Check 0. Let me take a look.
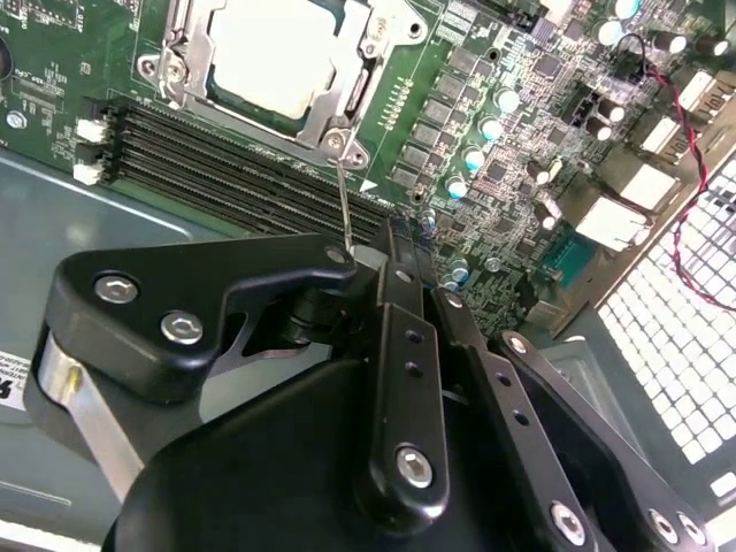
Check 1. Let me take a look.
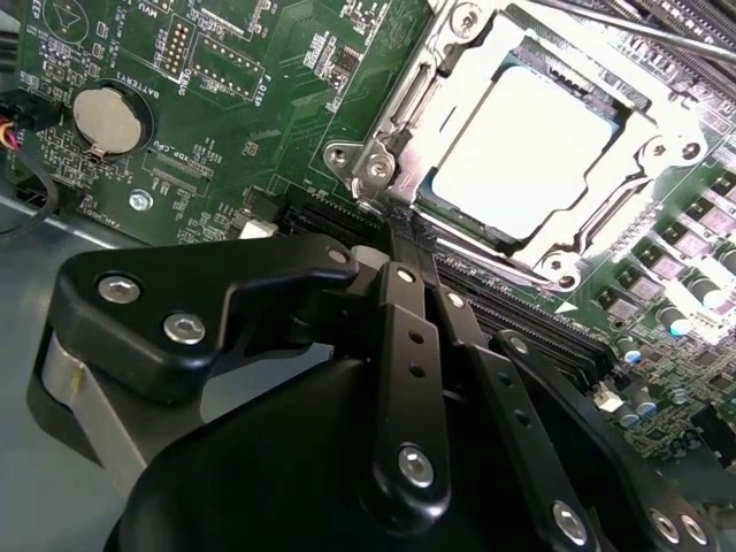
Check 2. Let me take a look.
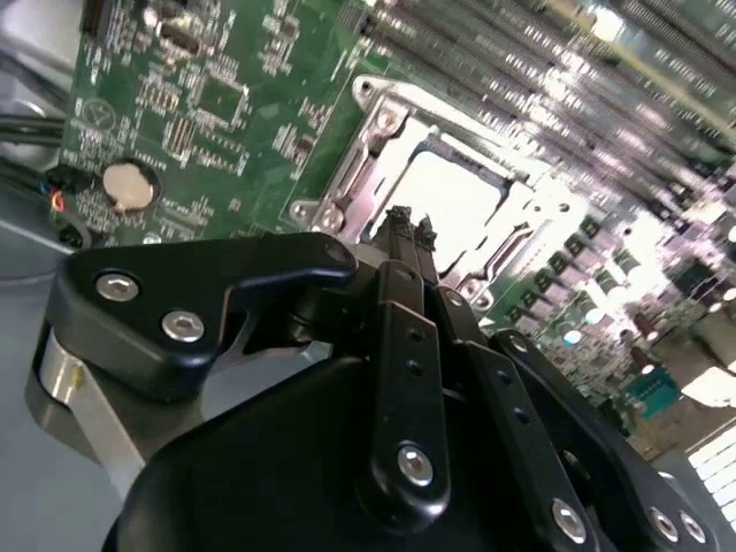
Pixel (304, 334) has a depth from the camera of 109 mm.
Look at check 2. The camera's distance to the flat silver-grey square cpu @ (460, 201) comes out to 180 mm.
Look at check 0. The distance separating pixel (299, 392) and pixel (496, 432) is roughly 34 mm.
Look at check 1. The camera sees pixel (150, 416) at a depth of 67 mm.
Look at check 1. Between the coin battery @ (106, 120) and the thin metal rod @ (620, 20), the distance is 148 mm.
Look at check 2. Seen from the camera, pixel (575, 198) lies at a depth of 185 mm.
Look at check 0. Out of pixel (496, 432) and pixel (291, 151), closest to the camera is pixel (496, 432).
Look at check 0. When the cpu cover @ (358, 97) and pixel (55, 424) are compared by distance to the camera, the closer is pixel (55, 424).
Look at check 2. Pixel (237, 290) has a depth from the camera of 87 mm.
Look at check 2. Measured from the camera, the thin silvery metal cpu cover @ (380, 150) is 174 mm away.
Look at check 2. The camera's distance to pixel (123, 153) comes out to 182 mm.
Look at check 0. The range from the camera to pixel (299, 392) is 75 mm.
